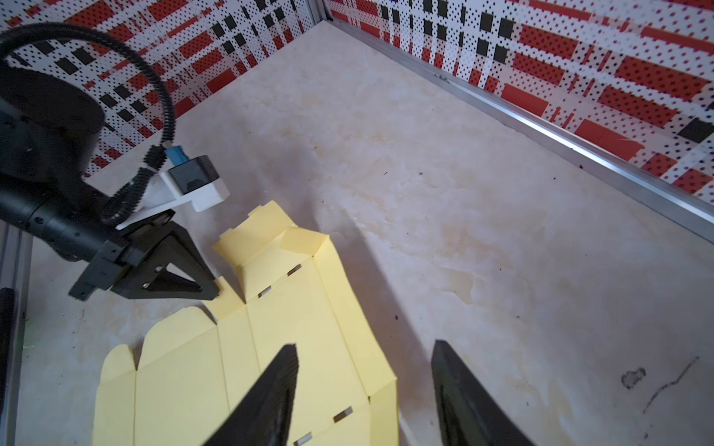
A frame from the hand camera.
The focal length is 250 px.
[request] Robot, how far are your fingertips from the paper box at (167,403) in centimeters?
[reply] 30.9 centimetres
